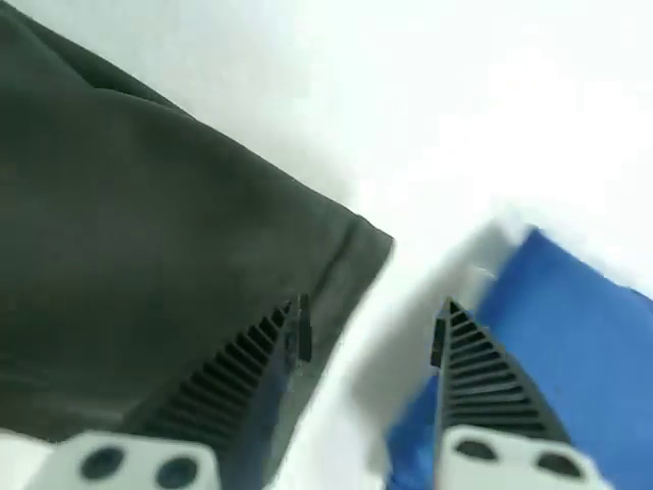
### For this photo, is the blue shirt near (572, 328) or pixel (433, 320) closer to the camera? Answer in JSON.
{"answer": "blue shirt near (572, 328)"}

### How far is pixel (268, 281) from me, looking through this camera, in meters? Answer in JSON.
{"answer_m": 0.192}

### What's the range from the camera to pixel (181, 27), in meters? Answer in JSON.
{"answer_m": 0.187}

### Camera-to-pixel (466, 27) range, in meters? Answer in JSON.
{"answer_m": 0.204}

### Please tell me whether pixel (625, 80) or pixel (479, 408) is farther from the camera. Answer in JSON.
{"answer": "pixel (625, 80)"}

### Camera-to-pixel (228, 370) range, in meters? Answer in JSON.
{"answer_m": 0.101}

### Roughly how far is pixel (268, 281) from the blue shirt near (572, 328) in the actual scene, in meters? Answer in JSON.
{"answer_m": 0.125}

